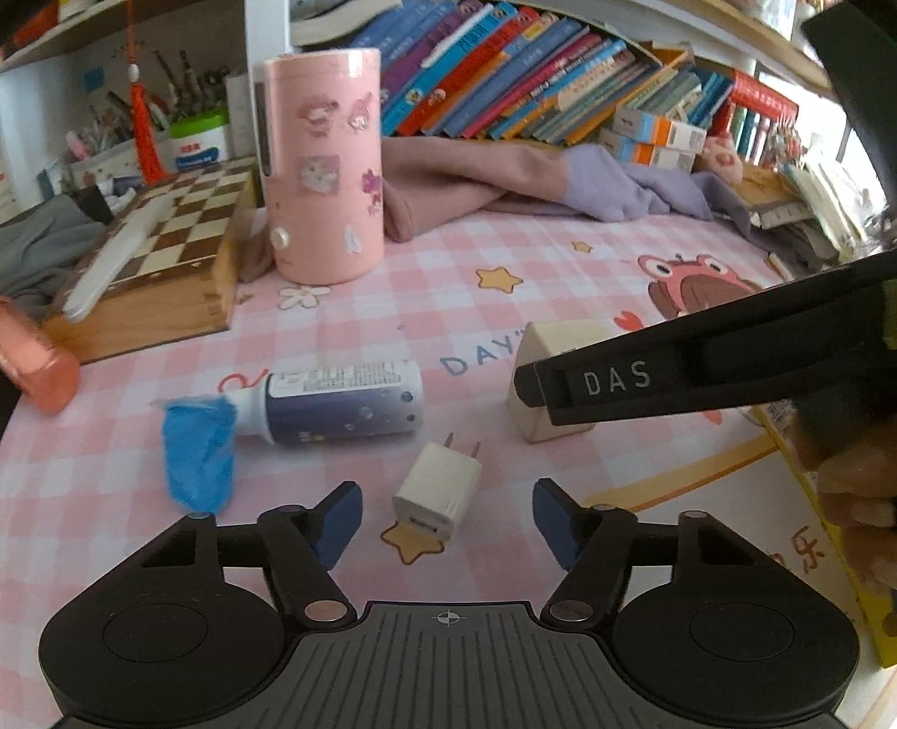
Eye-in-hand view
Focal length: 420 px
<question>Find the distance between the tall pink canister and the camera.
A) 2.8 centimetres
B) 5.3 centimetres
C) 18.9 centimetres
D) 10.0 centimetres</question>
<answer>C</answer>
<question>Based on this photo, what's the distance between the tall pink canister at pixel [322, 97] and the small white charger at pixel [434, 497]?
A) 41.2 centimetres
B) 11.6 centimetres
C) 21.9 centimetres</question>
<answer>C</answer>
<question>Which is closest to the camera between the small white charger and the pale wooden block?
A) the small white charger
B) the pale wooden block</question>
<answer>A</answer>
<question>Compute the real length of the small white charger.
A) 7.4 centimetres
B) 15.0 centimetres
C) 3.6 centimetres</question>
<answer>C</answer>
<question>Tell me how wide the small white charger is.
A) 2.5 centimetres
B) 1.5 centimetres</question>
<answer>A</answer>
